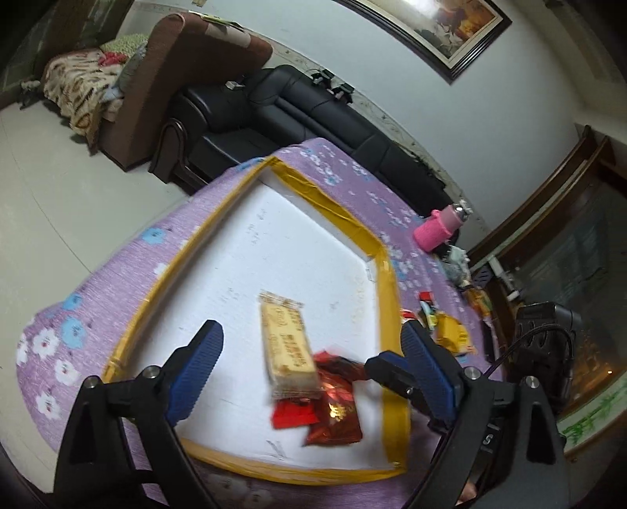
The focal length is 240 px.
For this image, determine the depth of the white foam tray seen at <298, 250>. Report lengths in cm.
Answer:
27.7
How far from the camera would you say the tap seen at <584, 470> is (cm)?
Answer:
Not in this picture
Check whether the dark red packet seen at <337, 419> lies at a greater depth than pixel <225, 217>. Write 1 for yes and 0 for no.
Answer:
0
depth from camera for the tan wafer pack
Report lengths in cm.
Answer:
17.4
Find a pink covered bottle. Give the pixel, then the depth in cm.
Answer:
<441, 229>, 57.8 cm
